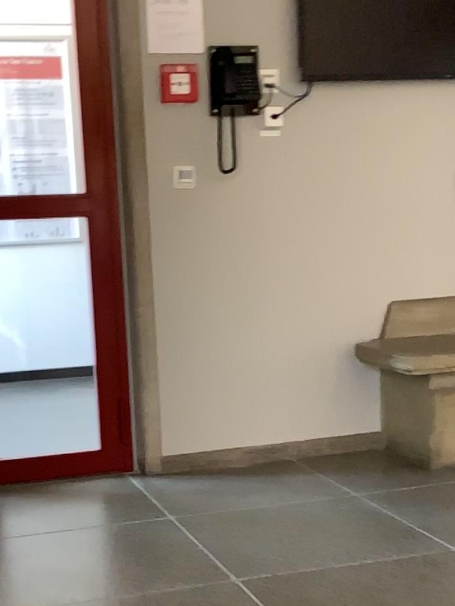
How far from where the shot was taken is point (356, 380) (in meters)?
4.49

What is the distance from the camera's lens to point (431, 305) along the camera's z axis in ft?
14.9

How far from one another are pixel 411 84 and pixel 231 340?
1259mm

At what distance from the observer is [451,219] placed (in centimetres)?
456

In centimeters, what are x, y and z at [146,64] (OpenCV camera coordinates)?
(-31, -89, 410)

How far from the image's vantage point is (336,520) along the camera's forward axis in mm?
3424

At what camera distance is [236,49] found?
421cm

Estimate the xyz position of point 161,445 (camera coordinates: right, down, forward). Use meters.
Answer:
(-0.26, 0.56, 4.20)

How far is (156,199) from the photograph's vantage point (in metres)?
4.16

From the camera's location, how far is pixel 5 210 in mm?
4150

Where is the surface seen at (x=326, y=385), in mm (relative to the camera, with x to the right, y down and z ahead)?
(412, 343, 4433)

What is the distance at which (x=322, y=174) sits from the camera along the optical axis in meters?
4.36

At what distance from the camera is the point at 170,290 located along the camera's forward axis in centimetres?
420
